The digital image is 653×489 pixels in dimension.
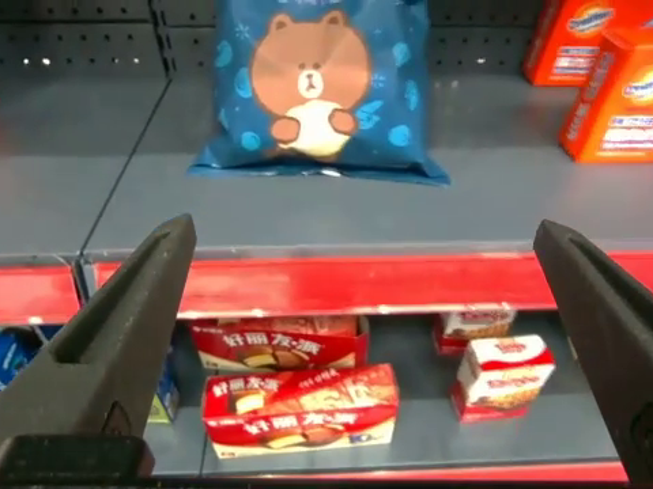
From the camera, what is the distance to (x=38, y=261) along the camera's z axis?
0.287m

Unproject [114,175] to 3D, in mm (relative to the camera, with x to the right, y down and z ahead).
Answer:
(-163, -53, 347)

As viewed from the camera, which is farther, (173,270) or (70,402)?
(173,270)

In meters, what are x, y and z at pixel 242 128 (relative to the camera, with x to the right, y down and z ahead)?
(-0.059, -0.083, 0.320)

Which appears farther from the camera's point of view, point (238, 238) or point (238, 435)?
point (238, 435)

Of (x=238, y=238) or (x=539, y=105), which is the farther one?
(x=539, y=105)

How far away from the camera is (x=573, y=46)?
0.442 meters

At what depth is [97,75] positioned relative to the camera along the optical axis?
0.475 meters

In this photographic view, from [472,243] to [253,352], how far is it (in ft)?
1.351

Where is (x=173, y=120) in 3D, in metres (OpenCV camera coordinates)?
(-0.138, -0.113, 0.407)

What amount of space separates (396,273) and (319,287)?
5.1 cm

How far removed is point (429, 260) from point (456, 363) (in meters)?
0.421

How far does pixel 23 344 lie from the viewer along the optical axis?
58.9cm

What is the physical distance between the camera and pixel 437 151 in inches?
14.53

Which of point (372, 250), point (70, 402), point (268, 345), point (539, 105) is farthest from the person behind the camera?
point (268, 345)

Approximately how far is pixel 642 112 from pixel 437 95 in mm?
183

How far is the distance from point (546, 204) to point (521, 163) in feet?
0.172

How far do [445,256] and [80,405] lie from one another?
0.811 ft

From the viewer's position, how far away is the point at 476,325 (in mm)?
629

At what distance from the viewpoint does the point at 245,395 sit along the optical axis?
520 millimetres

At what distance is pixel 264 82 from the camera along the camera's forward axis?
0.307 m

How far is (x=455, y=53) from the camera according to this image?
0.484 m

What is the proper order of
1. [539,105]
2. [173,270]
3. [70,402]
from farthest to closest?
[539,105]
[173,270]
[70,402]
